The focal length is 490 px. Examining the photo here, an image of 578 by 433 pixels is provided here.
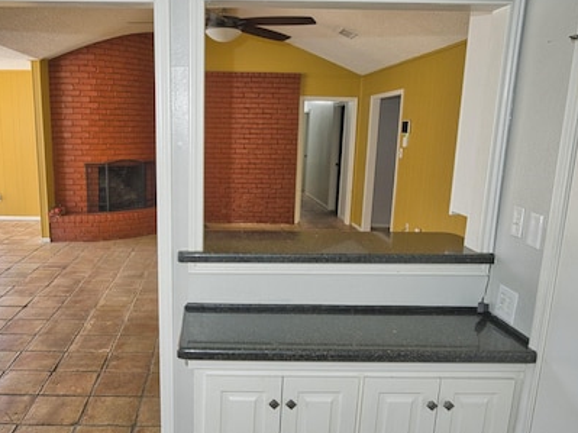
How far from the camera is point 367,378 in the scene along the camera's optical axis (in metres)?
1.74

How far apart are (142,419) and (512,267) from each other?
1915 mm

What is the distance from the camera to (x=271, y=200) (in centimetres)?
772

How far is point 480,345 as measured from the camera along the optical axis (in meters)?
1.82

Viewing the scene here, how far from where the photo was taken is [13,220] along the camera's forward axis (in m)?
7.32

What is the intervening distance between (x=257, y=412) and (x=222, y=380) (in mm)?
176

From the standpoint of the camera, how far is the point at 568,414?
64.6 inches

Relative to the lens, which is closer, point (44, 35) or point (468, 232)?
point (468, 232)

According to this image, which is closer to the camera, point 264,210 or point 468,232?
point 468,232

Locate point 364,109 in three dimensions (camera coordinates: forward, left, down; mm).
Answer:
(7364, -1053, -1543)

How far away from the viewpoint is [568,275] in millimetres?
1669

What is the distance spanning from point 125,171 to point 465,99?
17.9ft

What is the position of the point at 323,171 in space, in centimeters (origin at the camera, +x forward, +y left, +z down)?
(1049, -69, -93)

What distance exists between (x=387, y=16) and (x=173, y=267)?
3319 millimetres

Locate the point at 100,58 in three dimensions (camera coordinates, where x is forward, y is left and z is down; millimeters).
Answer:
(6173, 2461, -2058)

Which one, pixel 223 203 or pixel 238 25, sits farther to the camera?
pixel 223 203

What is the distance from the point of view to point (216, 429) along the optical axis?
1690mm

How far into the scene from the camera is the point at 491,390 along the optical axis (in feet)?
5.94

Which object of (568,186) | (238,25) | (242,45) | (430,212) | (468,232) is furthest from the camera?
(242,45)

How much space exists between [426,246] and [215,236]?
3.10ft

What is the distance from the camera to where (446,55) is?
481 cm

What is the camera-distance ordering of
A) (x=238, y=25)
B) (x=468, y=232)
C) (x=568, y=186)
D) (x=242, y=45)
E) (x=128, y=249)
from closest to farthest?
(x=568, y=186), (x=468, y=232), (x=238, y=25), (x=128, y=249), (x=242, y=45)

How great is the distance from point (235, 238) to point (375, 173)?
5014mm
